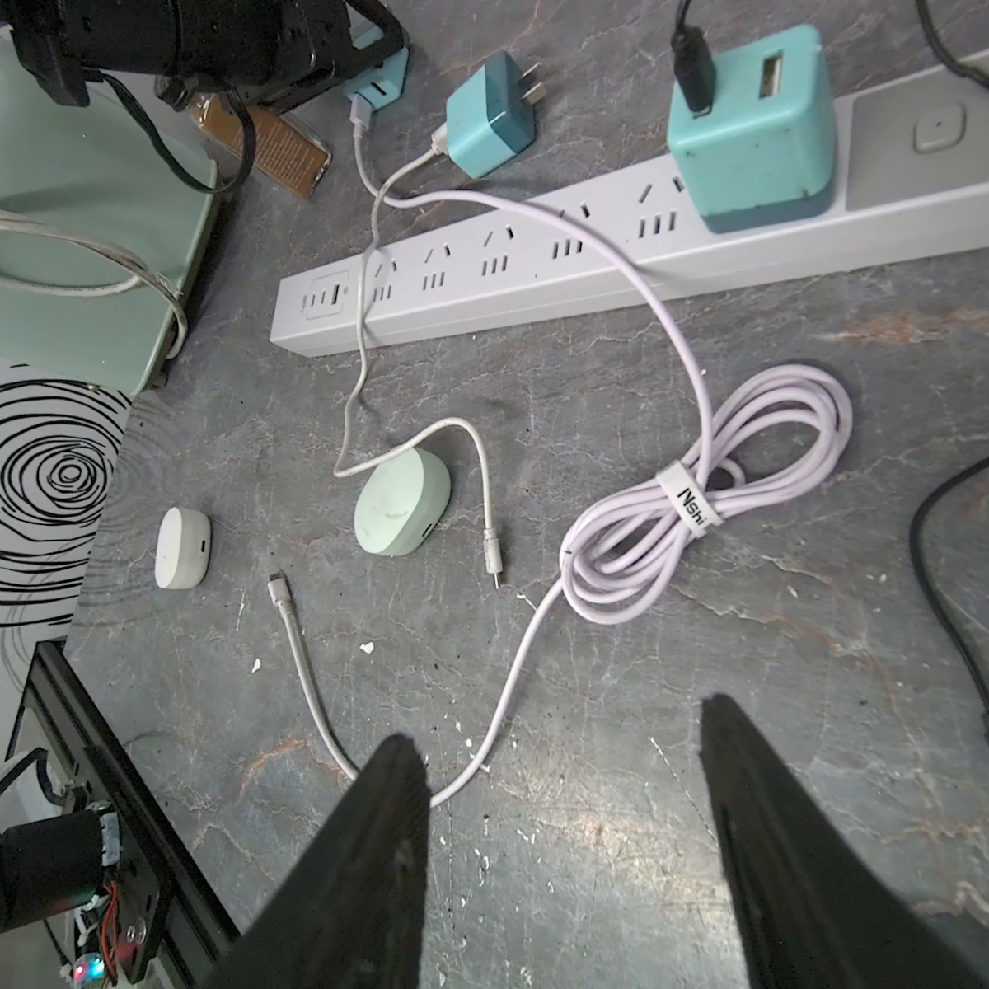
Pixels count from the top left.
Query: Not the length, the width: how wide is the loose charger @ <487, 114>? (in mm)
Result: about 63 mm
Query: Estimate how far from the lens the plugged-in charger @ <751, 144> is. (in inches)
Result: about 7 in
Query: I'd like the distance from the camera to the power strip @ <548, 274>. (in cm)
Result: about 26 cm
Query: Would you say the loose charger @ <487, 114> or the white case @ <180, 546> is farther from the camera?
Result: the white case
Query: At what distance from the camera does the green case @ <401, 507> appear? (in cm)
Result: about 30 cm
